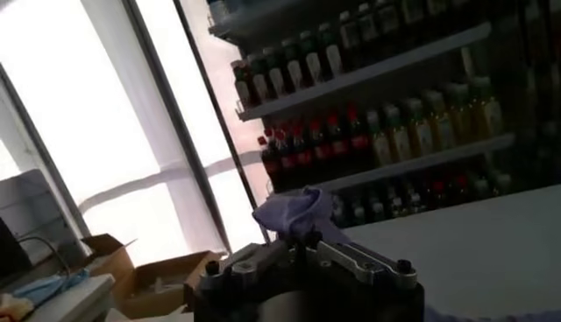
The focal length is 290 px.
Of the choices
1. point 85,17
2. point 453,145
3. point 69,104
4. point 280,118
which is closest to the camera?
point 453,145

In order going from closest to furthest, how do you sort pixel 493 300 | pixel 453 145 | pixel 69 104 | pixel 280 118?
1. pixel 493 300
2. pixel 453 145
3. pixel 280 118
4. pixel 69 104

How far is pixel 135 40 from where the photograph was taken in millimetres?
1837

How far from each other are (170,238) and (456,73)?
7.091 feet

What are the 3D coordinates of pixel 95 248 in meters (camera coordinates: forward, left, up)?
(2.228, 1.441, -0.647)

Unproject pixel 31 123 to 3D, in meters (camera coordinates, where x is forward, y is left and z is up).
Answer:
(2.239, 1.950, 0.328)

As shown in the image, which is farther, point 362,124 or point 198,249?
point 198,249

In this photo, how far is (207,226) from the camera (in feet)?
7.082

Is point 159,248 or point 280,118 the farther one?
point 159,248

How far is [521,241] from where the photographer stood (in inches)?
15.96

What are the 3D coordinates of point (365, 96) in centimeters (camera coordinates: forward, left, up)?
(134.4, -39.4, 32.1)

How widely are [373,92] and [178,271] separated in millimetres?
1827

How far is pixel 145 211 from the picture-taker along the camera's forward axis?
2.245 metres

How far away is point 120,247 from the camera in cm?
210.4

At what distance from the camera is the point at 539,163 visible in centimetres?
88.2

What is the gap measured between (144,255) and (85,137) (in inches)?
40.99

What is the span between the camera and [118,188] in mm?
2236

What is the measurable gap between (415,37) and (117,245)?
90.50 inches

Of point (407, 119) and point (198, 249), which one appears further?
point (198, 249)

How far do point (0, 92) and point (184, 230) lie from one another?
1.769 meters

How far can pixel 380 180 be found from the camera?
1.321m

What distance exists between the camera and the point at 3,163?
2287 mm

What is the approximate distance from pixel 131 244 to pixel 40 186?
0.820 meters
